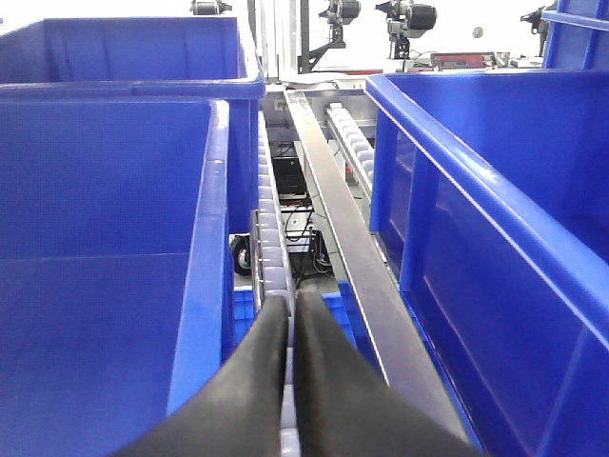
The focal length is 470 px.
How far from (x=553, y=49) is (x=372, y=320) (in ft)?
2.806

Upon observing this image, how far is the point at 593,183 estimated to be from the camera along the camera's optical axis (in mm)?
531

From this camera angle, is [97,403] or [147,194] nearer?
[97,403]

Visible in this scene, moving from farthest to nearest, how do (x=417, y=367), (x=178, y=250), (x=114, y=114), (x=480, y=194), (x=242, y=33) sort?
(x=242, y=33), (x=178, y=250), (x=114, y=114), (x=417, y=367), (x=480, y=194)

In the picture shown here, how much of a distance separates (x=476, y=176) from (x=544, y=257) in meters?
0.069

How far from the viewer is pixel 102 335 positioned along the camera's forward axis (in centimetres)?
37.6

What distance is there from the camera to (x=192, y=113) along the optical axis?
40.5 centimetres

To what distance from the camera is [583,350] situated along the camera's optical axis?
19.0cm

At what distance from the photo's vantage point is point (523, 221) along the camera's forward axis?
21.3cm

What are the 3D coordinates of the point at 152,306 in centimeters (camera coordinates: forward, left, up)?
(40.6, 12.1, -8.5)

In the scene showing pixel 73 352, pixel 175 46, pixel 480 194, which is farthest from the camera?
pixel 175 46

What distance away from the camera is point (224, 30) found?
2.798 ft

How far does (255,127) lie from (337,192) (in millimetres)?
117

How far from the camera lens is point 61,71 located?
0.804 metres

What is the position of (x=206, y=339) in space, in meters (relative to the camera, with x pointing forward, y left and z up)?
(0.160, 0.030, -0.045)

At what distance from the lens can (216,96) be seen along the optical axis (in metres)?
0.425

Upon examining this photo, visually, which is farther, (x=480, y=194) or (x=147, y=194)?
(x=147, y=194)

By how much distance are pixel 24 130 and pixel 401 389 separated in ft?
1.170

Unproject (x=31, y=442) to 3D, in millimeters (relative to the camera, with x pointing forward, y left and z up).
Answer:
(293, 162, -145)

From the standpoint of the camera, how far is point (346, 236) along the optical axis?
42.9 centimetres

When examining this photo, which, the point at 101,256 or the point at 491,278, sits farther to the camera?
the point at 101,256

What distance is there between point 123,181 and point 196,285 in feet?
0.904

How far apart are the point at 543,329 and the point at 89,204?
37.7 cm
